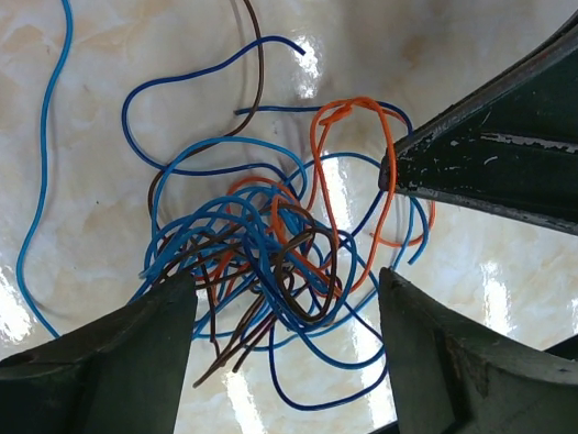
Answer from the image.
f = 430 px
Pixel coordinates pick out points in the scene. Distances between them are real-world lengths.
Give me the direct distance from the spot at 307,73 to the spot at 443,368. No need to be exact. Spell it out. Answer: Fourteen centimetres
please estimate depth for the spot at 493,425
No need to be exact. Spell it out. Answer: Six centimetres
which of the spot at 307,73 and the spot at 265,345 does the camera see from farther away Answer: The spot at 265,345
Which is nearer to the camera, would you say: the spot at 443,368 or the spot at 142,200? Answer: The spot at 443,368
